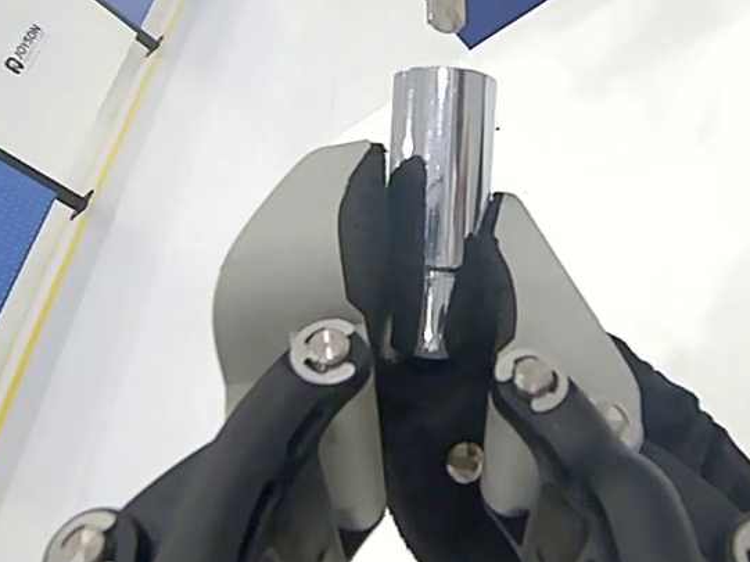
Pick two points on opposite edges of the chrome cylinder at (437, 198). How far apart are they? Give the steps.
Real span ≈ 5.0 cm
Edges: (427, 357), (446, 66)
Span in pixels = √((446 - 427)² + (357 - 66)²) = 292 px
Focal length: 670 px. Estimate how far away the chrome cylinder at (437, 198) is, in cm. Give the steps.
Depth = focal length · real span / span in pixels = 670 · 5.0 / 292 = 11.5 cm
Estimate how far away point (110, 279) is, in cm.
269.7
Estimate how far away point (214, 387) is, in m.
1.77
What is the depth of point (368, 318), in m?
0.10
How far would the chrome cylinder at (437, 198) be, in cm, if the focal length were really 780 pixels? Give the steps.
Depth = focal length · real span / span in pixels = 780 · 5.0 / 292 = 13.4 cm
